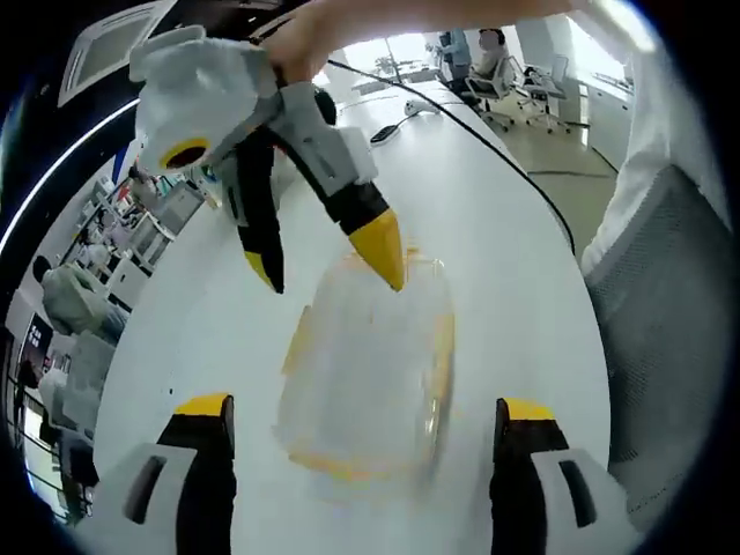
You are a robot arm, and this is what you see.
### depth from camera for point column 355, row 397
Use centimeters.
21.5 centimeters.

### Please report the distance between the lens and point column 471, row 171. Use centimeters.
37.0 centimeters.

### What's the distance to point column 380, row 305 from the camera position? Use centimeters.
26.9 centimeters.

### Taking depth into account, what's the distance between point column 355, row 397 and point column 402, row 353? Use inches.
2.5 inches.

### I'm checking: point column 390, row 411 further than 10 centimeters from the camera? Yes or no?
Yes.

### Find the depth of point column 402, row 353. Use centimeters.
22.8 centimeters.

